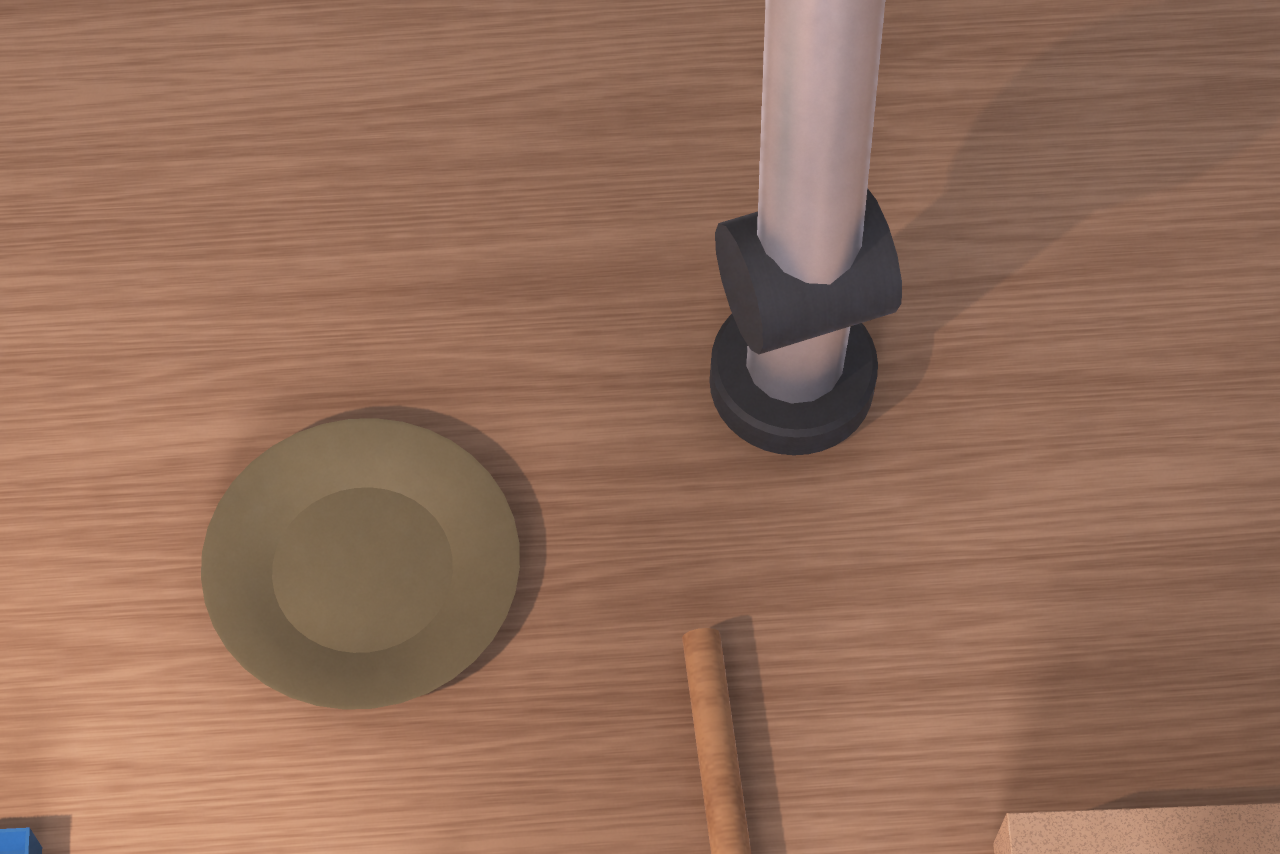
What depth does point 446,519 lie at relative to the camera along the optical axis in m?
1.71

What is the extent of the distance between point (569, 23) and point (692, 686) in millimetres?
540

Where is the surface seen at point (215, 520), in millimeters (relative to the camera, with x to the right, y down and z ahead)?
(-281, 62, 1690)

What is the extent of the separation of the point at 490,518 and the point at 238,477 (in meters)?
0.17

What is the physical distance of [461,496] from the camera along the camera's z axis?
1.71 metres

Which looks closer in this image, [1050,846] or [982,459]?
[1050,846]

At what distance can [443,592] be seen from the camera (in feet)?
5.53

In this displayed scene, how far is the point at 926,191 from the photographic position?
1.83 m

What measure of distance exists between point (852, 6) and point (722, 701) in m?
0.48

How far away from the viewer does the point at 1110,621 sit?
5.527 ft

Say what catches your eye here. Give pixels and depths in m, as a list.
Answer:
- plate [360,563]: 1.693 m

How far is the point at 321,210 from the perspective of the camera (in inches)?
71.72

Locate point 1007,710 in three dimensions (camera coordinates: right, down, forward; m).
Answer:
(0.238, 0.184, 1.656)

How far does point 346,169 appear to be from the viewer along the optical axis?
6.029 ft

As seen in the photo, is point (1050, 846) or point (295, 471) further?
point (295, 471)

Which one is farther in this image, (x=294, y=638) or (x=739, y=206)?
(x=739, y=206)

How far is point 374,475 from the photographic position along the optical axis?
5.640ft

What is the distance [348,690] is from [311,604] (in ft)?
0.23
